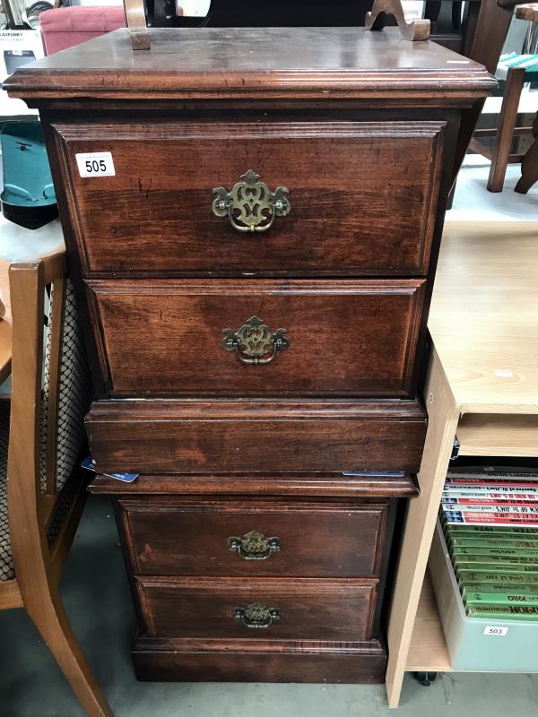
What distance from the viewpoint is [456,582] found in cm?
99

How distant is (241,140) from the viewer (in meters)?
0.62

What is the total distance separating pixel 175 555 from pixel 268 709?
38cm

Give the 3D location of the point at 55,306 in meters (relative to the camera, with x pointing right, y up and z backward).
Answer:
(-0.27, 0.06, -0.73)

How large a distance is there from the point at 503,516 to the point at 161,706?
2.35ft

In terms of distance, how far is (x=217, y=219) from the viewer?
0.66 meters

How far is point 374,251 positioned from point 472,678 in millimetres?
912

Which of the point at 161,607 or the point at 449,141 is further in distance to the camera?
the point at 161,607

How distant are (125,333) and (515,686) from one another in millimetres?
999

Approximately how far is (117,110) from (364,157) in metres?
0.26

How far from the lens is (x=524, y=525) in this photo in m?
1.01

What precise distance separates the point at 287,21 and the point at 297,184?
2.13ft

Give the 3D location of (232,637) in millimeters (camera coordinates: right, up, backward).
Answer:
(-67, -512, -1072)

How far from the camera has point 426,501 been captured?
32.5 inches

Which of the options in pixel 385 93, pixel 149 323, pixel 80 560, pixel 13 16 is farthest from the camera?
pixel 13 16

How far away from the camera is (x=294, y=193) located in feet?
2.13

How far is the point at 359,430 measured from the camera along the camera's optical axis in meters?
0.80

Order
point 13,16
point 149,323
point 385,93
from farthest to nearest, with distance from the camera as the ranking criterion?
point 13,16, point 149,323, point 385,93

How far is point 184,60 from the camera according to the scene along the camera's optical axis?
2.11 ft

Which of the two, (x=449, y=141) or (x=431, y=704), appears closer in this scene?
(x=449, y=141)

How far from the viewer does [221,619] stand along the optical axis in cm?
104

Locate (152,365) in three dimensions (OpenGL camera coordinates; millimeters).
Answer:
(-152, -9, -767)
